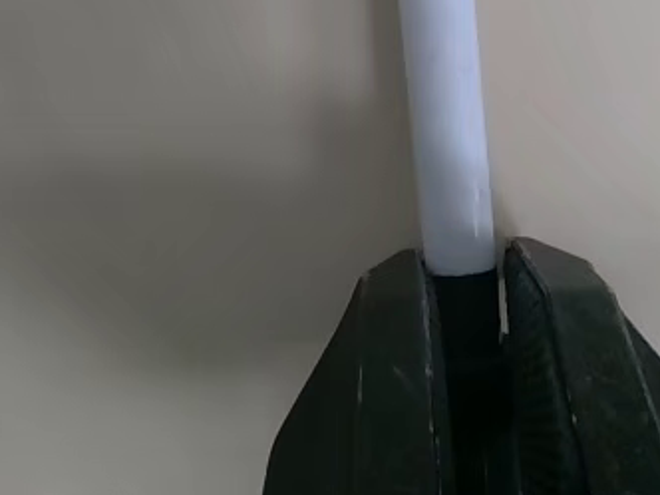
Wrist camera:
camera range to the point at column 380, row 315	7.5 centimetres
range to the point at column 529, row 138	9.0 centimetres
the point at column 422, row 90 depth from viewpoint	8.8 centimetres
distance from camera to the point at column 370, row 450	6.3 centimetres
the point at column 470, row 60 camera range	8.7 centimetres
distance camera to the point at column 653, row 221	9.3 centimetres
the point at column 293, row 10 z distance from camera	9.0 centimetres
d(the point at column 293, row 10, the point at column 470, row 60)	2.1 centimetres
